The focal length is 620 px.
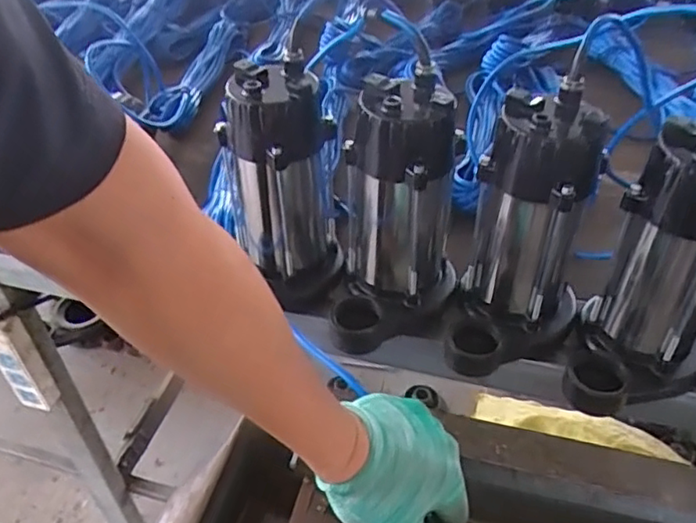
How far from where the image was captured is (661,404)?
22.41 inches

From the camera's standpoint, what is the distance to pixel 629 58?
3.059 ft

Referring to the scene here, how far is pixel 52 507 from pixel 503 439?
45.63 inches

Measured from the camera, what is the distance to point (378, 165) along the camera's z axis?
21.85 inches

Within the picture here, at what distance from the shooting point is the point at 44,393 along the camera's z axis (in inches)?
35.26

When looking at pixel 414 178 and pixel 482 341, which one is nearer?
pixel 414 178

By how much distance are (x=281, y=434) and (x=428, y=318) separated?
0.852 ft

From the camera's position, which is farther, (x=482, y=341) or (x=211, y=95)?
(x=211, y=95)

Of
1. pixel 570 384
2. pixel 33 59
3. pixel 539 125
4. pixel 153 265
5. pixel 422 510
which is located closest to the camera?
pixel 33 59

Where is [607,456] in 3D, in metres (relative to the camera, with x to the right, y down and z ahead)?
(0.223, 0.168, 0.531)

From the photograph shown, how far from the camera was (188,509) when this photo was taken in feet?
1.655

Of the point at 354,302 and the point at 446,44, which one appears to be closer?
the point at 354,302

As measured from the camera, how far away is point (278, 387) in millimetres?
379

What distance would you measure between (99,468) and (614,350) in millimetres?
904

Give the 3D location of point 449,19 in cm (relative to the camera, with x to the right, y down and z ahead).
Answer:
(17.7, -42.2, 107.7)

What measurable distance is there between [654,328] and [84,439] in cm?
88.5

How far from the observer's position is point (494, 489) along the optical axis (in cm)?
55.0

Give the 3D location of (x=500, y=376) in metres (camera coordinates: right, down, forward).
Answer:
(0.154, 0.116, 0.623)

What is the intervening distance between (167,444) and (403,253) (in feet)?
3.111

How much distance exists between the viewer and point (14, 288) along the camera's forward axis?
2.559 ft

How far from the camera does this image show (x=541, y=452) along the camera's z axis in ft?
1.773

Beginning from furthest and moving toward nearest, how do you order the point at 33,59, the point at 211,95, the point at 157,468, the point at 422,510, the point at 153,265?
the point at 157,468 > the point at 211,95 > the point at 422,510 > the point at 153,265 > the point at 33,59

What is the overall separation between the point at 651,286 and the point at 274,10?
36.21 inches
